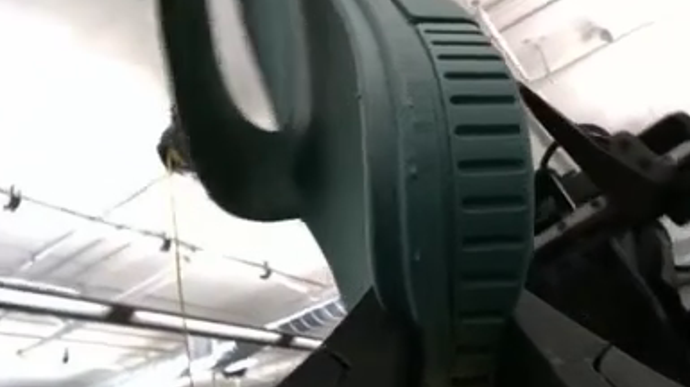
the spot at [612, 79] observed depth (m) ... 3.51
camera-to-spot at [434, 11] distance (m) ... 0.09
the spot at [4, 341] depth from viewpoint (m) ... 4.88
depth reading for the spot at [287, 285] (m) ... 5.14
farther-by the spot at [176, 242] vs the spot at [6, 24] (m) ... 1.71
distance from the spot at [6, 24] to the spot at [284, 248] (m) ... 2.58
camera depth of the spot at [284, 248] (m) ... 4.59
